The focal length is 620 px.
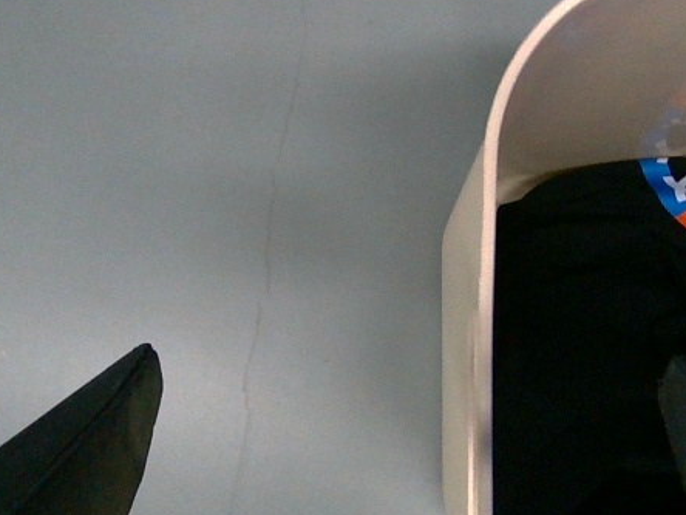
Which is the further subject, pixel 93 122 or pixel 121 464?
pixel 93 122

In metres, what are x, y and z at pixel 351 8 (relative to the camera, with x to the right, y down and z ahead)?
(0.005, -0.157, 0.390)

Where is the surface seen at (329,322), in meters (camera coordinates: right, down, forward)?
(-0.008, 0.040, 0.376)

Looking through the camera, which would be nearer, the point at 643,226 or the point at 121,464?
the point at 121,464

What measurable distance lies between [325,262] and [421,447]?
0.12m

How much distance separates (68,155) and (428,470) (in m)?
0.30

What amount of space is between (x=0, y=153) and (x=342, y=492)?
0.30 metres

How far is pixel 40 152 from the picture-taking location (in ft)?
1.30

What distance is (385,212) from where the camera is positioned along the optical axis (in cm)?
37.9

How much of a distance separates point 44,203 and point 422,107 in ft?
0.81

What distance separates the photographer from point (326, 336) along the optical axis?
0.38 metres

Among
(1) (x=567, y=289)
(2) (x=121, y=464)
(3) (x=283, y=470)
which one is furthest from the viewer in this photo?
(3) (x=283, y=470)

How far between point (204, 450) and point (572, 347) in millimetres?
222

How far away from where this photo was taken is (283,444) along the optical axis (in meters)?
0.37

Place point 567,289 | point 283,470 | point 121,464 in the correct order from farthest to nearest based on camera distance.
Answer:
point 283,470, point 567,289, point 121,464

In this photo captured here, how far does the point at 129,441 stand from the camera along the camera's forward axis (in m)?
0.09

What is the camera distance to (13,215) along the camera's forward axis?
1.293 ft

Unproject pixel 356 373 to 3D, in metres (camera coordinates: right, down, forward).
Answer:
(0.008, 0.070, 0.373)

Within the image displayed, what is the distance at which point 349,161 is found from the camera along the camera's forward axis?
383mm

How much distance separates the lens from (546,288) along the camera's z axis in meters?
0.30

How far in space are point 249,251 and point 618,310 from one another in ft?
0.70

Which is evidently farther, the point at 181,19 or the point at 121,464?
the point at 181,19

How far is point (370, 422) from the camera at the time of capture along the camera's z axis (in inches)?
14.57
